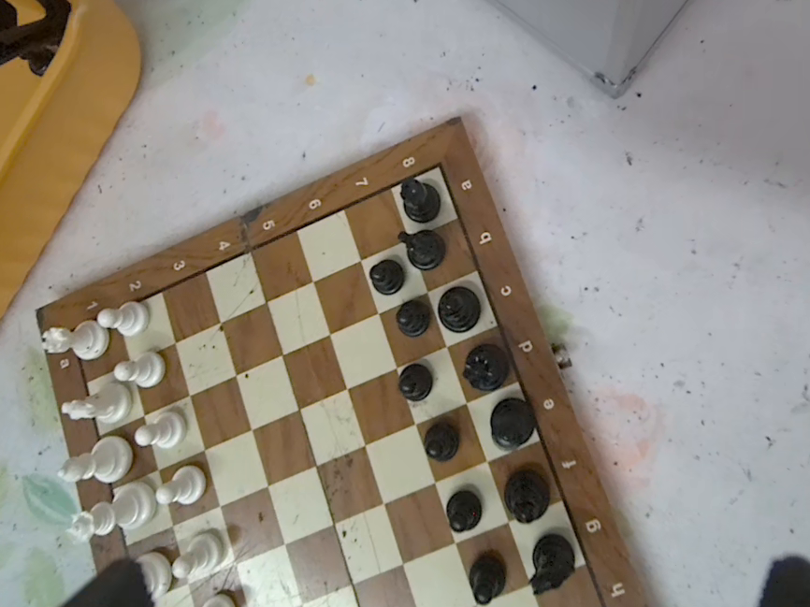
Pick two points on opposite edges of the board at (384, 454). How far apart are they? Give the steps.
True size ≈ 23.7 cm
Endpoints: (97, 563), (564, 386)
Apparent size = √((564 - 97)² + (563 - 386)²) = 499 px
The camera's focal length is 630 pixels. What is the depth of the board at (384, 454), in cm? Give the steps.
Depth = focal length · true size / apparent size = 630 · 23.7 / 499 = 29.9 cm
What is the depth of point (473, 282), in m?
0.294
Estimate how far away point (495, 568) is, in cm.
27.2
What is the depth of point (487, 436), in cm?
28.4
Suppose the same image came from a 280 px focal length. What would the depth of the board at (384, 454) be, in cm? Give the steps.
Depth = focal length · true size / apparent size = 280 · 23.7 / 499 = 13.3 cm
